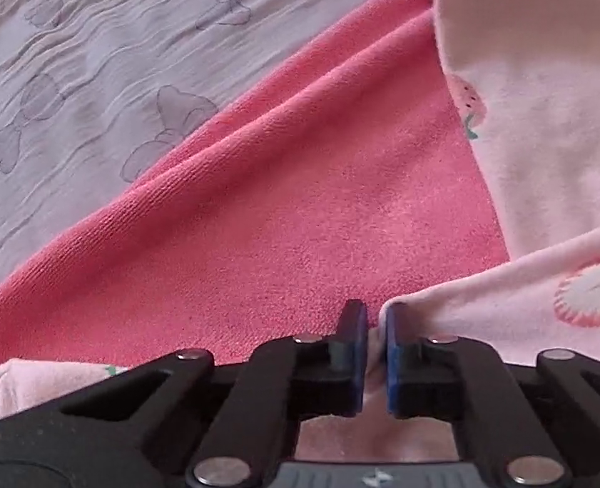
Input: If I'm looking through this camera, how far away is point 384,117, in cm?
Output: I'd estimate 20 cm.
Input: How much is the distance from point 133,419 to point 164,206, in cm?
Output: Close to 12 cm.
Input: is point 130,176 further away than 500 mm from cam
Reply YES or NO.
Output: NO
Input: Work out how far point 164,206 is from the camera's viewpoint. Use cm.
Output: Point 164,206 sits about 19 cm away.
